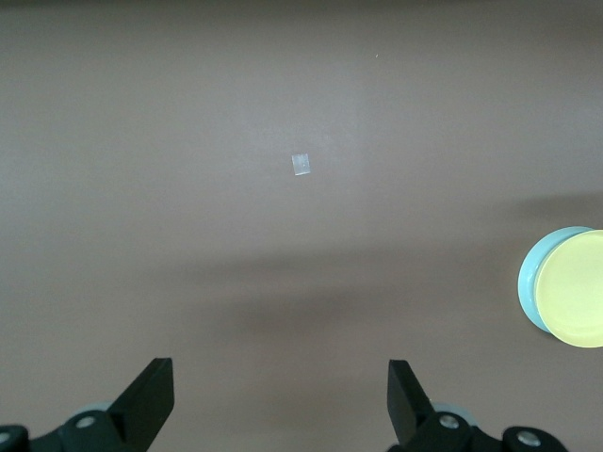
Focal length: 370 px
TCP to the small pale scrap @ 300,159, side/vertical/depth components?
[1] right 0.3 cm; up 13.4 cm; forward 40.0 cm [2] right 0.3 cm; down 13.4 cm; forward 40.0 cm
=> [1] right 0.3 cm; up 13.4 cm; forward 40.0 cm
